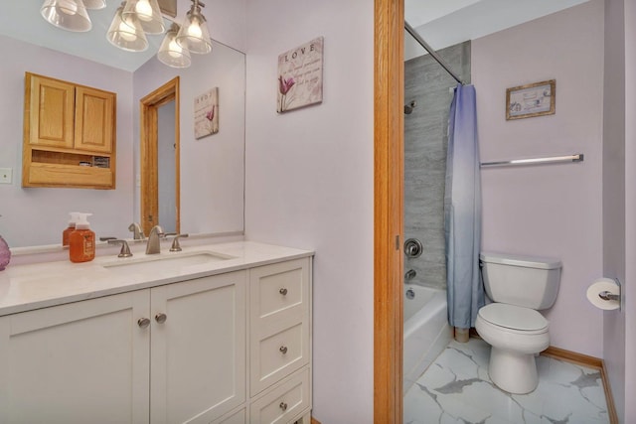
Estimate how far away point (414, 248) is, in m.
2.41
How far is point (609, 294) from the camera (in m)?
1.15
